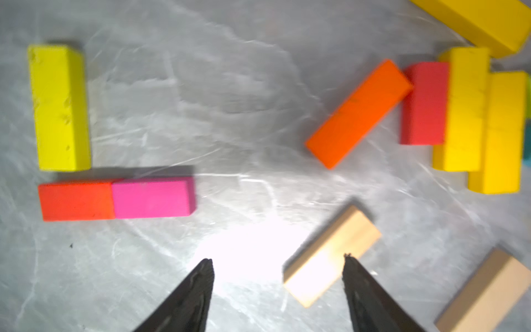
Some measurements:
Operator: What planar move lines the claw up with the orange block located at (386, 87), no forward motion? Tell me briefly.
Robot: Roughly 3.5 in right and 2.9 in up.
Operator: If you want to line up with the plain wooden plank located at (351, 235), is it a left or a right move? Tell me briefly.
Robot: Hmm, right.
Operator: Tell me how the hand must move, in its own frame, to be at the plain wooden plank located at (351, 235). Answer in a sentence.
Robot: You'd move 2.6 in right, 1.3 in down and 2.0 in forward.
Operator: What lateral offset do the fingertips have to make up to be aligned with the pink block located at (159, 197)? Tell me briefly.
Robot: 3.6 in left, more or less.
